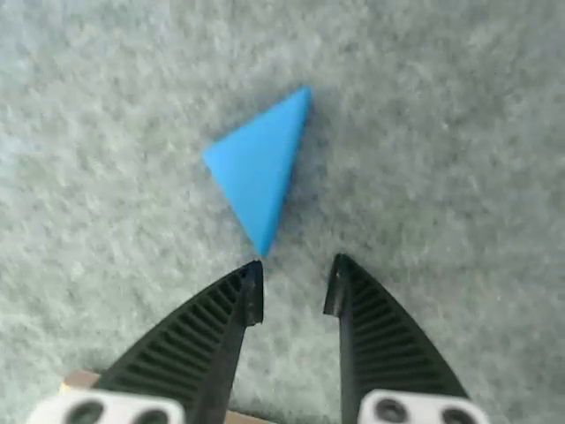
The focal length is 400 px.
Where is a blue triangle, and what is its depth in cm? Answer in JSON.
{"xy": [259, 177], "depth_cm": 11.0}
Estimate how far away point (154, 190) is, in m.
0.124
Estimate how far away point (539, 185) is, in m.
0.103
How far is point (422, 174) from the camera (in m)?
0.109
